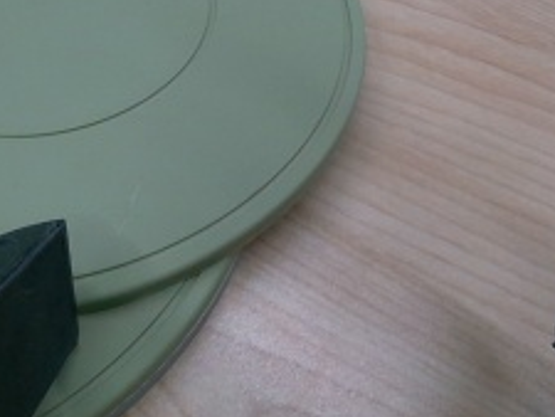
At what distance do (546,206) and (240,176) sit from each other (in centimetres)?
8.0

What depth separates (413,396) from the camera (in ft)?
0.354

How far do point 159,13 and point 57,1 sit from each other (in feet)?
0.080

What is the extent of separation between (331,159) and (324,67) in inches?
0.97

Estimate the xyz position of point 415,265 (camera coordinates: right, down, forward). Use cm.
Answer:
(3.1, 1.3, 12.2)

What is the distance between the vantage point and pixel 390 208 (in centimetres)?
12.9

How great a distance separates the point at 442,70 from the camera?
15.3 cm

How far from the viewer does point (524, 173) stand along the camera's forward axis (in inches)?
5.40

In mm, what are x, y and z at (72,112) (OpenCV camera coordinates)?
(-41, -19, 106)

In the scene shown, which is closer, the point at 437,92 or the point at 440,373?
the point at 440,373

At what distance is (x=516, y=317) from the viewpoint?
0.118 metres

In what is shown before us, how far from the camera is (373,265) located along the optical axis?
4.78 inches

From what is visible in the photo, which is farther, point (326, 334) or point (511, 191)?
point (511, 191)

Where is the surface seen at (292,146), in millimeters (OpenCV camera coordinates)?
(3, -12, 105)

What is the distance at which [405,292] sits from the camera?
0.119 meters

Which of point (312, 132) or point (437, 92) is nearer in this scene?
point (312, 132)

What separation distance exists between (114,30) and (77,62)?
0.013 m

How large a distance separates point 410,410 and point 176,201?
6.3 cm

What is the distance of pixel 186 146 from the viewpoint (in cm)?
10.9

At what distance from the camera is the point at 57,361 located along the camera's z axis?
0.079 metres
